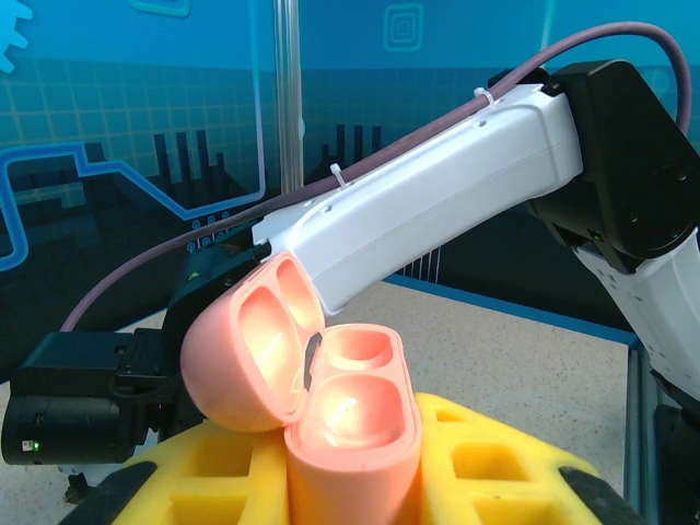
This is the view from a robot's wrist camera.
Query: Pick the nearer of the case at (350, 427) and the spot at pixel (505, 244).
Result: The case at (350, 427)
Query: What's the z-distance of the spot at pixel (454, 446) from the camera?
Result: 0.067 meters
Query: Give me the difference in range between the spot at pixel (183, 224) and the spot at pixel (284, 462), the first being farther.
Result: 0.721 meters
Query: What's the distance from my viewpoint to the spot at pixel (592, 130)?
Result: 0.212 meters
